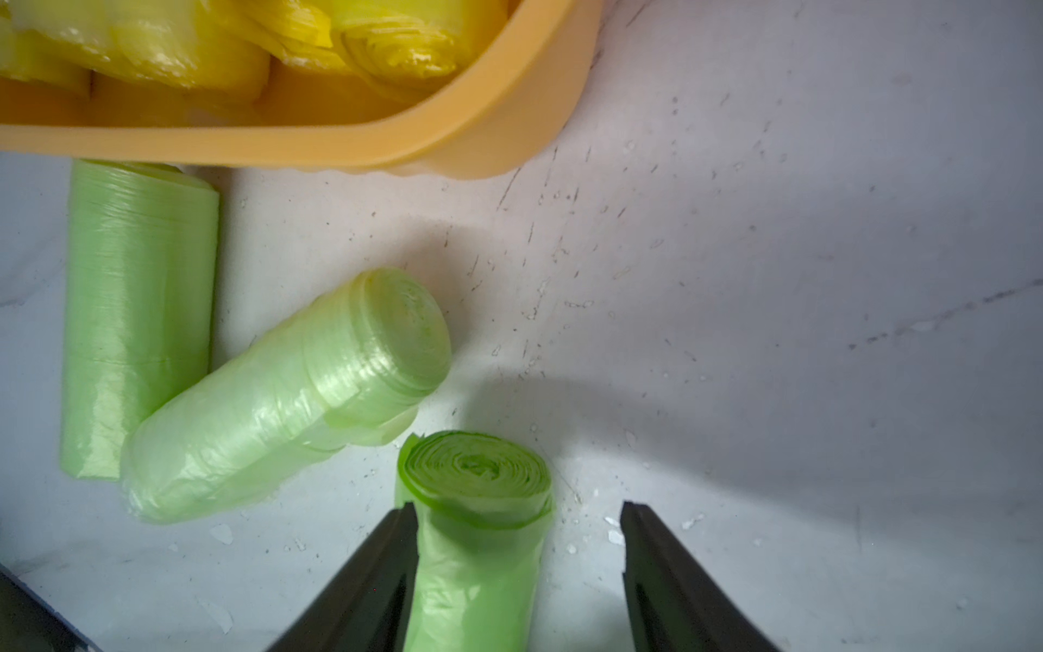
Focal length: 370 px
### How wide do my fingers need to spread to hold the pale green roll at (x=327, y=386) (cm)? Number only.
4.5

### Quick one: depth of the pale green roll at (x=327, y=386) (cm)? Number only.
11.5

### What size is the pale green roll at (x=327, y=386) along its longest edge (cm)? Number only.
14.7

